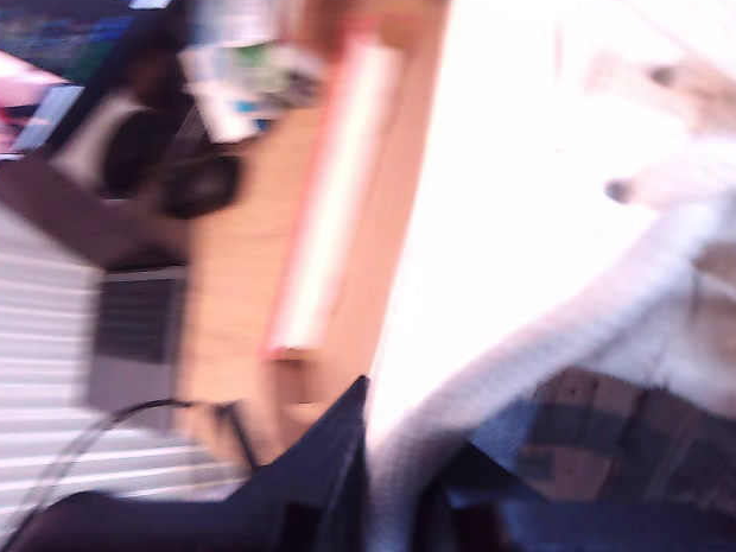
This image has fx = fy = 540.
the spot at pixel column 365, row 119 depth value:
19.4 inches
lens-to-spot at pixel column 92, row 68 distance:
24.7 inches
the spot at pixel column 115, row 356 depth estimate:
29.3 inches
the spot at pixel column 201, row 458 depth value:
25.1 inches
